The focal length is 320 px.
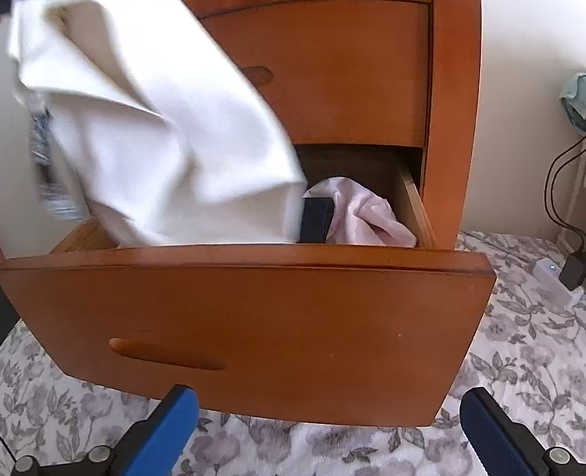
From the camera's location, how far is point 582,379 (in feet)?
0.929

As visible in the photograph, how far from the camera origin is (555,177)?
0.548 m

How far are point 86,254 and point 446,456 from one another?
0.392m

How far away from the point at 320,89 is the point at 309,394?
0.260 metres

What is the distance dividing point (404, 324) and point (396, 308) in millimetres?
12

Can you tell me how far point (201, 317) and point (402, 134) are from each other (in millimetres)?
242

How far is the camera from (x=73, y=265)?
0.542ft

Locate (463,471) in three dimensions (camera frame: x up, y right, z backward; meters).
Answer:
(-0.249, 0.184, -0.234)

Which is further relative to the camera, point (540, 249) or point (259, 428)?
point (540, 249)

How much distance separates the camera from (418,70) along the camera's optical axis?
0.245 m

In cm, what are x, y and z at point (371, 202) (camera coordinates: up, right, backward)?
(3.4, 7.2, -28.8)

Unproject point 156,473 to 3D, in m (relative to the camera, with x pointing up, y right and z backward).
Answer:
(-0.066, -0.043, -0.067)

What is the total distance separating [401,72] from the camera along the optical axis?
25.0cm

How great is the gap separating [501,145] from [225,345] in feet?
2.223

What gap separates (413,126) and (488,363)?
33.3 cm

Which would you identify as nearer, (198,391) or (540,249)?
(198,391)

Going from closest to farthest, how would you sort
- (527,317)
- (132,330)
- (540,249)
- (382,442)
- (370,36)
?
(132,330) < (370,36) < (382,442) < (527,317) < (540,249)

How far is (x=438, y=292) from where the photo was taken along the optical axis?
127 millimetres

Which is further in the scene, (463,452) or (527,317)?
(527,317)

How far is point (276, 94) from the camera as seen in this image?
284 millimetres

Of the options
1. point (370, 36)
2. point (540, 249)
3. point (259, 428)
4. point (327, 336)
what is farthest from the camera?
point (540, 249)

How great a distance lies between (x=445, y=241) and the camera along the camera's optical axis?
1.038 feet

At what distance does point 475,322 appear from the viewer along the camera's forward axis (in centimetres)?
13.1
